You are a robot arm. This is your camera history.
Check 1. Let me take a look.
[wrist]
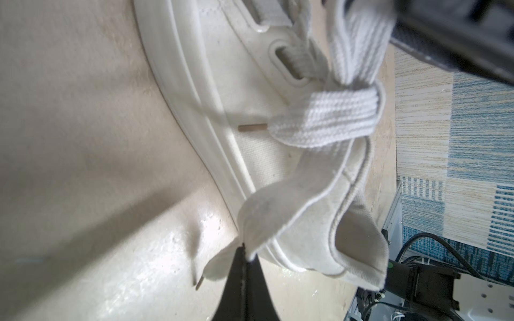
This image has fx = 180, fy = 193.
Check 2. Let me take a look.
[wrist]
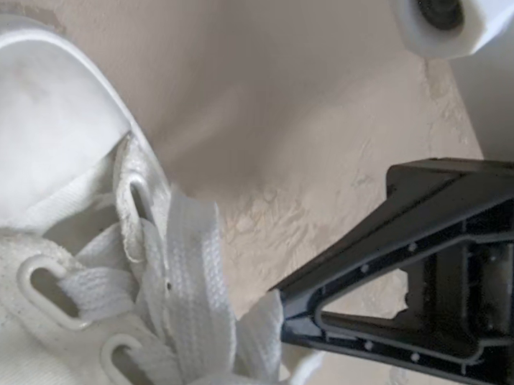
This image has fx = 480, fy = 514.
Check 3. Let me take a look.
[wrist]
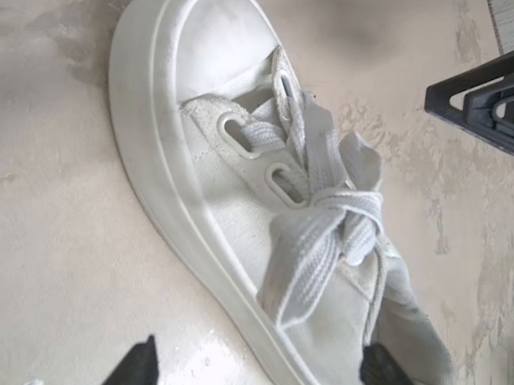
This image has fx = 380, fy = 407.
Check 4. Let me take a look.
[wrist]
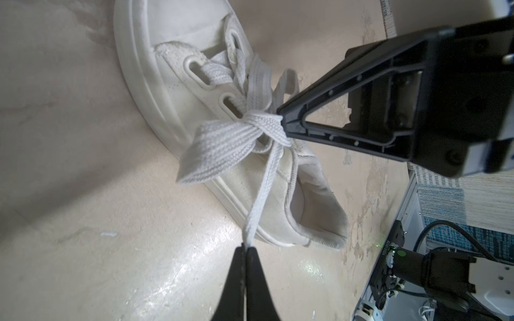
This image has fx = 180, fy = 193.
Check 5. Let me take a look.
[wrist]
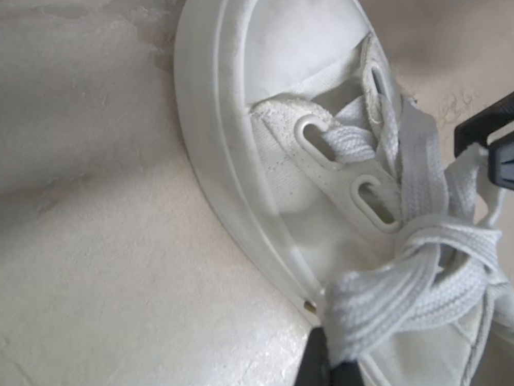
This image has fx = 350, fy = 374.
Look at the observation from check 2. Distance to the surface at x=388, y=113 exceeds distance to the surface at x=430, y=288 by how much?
8.3 inches
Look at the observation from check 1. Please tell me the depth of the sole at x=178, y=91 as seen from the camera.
3.7 inches
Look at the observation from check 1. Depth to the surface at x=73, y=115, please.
3.2 inches
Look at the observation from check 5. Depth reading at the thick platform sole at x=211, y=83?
5.1 inches
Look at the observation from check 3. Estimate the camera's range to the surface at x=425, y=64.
15.6 inches
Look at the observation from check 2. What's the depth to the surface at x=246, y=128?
10.8 inches
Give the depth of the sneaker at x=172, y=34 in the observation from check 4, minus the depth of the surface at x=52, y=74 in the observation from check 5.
-1.3 inches
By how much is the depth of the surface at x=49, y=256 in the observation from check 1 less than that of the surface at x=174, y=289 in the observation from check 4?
3.0 inches
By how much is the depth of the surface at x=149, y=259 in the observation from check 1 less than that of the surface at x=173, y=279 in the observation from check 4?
1.9 inches
